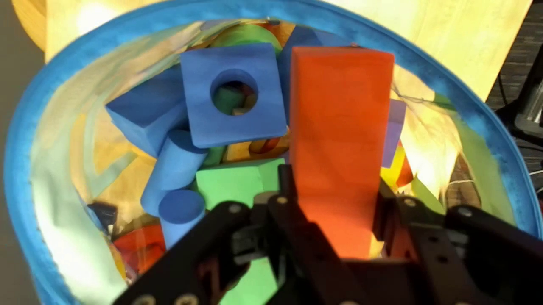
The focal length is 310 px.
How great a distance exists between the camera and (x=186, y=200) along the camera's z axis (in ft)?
0.946

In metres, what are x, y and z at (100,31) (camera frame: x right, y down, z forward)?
(-0.078, -0.055, 0.142)

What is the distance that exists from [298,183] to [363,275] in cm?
6.0

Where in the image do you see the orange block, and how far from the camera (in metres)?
[341,123], 0.133 metres

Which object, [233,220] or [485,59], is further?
[485,59]

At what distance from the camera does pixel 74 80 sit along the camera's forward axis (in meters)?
0.163

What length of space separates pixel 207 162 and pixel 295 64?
0.651 feet

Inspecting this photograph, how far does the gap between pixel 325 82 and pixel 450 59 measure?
37.4cm

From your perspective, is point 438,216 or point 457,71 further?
point 457,71

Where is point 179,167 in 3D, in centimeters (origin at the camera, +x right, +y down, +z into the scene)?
(-8.4, 1.3, 28.2)

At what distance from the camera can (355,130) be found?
0.134m

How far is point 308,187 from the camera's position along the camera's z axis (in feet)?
0.472

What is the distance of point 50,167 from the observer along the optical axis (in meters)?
0.194

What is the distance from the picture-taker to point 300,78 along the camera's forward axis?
12.8 cm

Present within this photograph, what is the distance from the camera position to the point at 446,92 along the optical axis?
139 millimetres

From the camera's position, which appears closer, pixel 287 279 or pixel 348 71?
pixel 287 279

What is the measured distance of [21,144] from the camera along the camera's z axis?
0.170 metres

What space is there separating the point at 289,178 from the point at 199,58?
15.6 cm
